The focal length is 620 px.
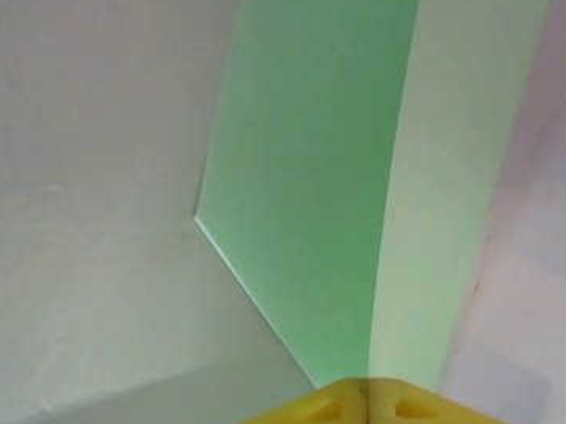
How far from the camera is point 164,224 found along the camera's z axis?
10.5 centimetres

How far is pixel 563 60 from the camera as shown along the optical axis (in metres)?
0.179

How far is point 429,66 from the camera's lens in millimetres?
136

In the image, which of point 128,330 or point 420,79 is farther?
point 420,79

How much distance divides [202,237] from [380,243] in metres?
0.051

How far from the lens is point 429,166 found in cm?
15.0

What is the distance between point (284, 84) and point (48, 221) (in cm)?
4.3

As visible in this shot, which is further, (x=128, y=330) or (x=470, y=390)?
(x=470, y=390)

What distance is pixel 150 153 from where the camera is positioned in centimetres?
9.8

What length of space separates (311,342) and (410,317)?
4.3 cm

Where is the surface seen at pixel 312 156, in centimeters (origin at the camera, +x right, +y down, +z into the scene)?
(0.6, -1.1, 11.8)

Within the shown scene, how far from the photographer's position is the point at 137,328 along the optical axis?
0.109 meters

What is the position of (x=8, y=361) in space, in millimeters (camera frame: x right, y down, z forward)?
(-39, 22, 96)

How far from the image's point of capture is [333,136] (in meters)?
0.120

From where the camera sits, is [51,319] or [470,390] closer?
[51,319]

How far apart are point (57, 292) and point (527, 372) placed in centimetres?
21.6

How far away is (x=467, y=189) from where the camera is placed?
0.167 m
